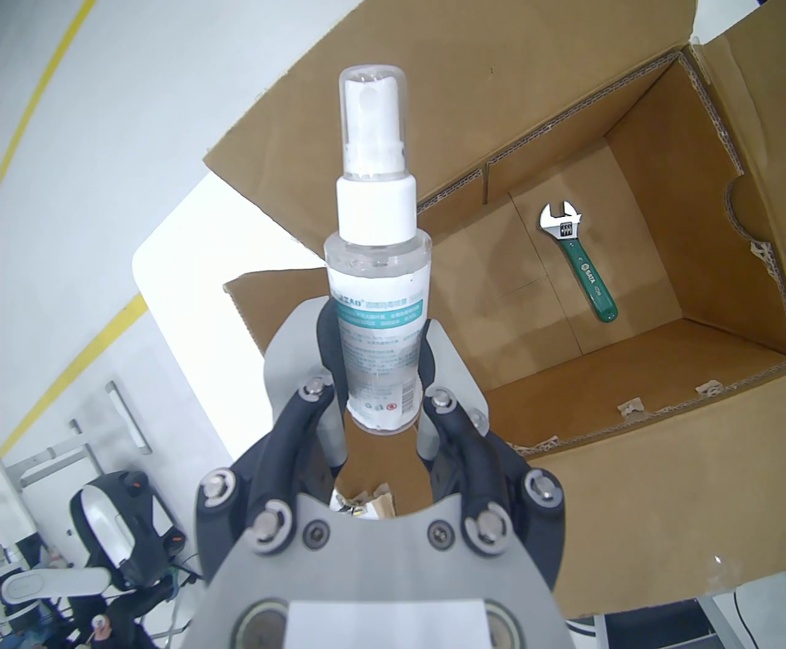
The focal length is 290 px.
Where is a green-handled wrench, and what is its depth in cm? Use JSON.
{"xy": [563, 228], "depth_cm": 33.3}
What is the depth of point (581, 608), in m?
0.200
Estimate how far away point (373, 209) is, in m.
0.092
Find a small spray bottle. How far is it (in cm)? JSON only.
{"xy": [377, 257], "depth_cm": 9.8}
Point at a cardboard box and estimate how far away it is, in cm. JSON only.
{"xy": [536, 102], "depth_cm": 18.3}
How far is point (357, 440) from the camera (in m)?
0.186
